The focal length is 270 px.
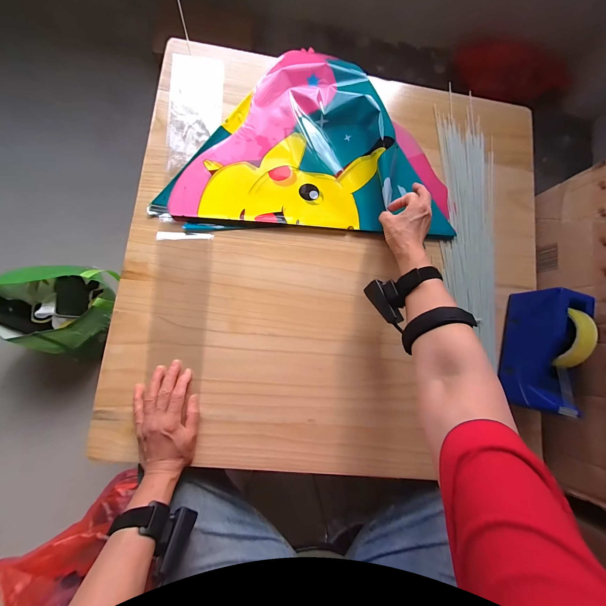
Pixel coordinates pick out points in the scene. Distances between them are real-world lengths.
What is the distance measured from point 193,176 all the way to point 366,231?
13.03 inches

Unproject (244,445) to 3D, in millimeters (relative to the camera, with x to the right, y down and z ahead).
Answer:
(-98, 242, 453)

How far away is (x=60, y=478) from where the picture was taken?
1.01m

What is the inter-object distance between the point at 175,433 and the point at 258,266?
0.965 feet

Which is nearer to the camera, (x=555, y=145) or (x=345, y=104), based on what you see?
(x=345, y=104)

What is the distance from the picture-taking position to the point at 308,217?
0.49m

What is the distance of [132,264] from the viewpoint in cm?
45.6

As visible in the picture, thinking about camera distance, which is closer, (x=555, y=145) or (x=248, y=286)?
(x=248, y=286)

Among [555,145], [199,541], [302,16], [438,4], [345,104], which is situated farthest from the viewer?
[555,145]

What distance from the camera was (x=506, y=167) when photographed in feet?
1.87

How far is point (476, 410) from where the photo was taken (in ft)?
0.82

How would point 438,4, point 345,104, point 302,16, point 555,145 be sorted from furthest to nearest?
point 555,145, point 302,16, point 438,4, point 345,104

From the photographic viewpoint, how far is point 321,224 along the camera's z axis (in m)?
0.50

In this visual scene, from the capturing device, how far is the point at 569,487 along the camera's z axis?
450 millimetres

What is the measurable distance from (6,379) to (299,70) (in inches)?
53.96

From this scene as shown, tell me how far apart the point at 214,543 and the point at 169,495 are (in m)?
0.13

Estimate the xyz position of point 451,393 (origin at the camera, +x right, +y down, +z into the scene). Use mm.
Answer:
(153, 93, 276)

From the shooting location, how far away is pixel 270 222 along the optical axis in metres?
0.49

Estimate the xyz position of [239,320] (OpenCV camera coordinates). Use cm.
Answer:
(-11.1, 3.0, 46.8)

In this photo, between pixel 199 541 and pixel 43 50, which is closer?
pixel 199 541

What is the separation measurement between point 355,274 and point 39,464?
1375 millimetres

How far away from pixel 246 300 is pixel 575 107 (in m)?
1.72

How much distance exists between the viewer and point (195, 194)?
47.3 centimetres
